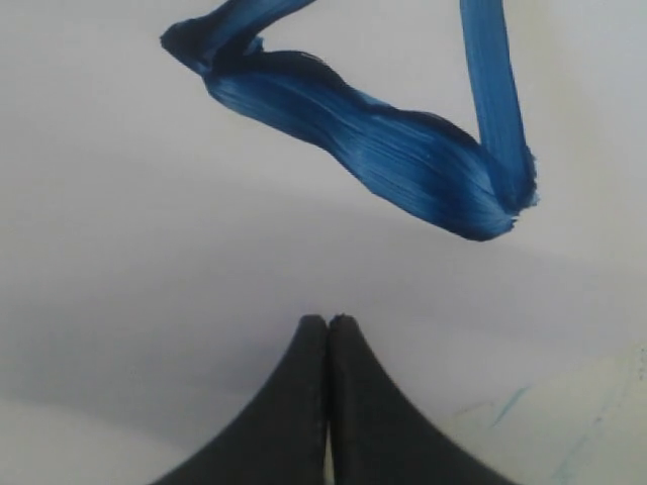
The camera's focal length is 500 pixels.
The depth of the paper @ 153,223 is 136 mm.
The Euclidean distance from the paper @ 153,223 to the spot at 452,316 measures 86 mm.
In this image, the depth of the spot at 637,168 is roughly 149 mm.
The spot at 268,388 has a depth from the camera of 84 mm.
